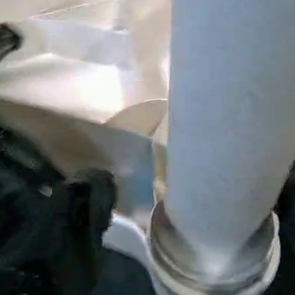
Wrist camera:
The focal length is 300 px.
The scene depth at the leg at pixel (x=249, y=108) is 50 mm.
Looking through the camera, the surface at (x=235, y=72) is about 47 mm away.
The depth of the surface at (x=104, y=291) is 167 mm.
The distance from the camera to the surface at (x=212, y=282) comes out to 81 mm.
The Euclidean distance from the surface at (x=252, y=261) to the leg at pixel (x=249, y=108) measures 51 mm.
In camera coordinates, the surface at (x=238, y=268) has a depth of 80 mm.
